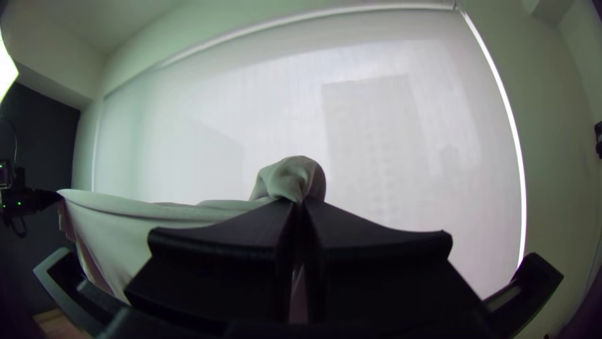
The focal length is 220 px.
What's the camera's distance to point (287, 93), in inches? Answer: 22 inches
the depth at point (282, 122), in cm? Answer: 55 centimeters
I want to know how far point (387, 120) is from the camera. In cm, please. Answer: 50 centimeters
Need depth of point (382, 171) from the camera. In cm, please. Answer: 48 centimeters
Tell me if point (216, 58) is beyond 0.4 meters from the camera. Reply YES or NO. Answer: YES
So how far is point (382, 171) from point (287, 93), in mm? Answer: 313 millimeters
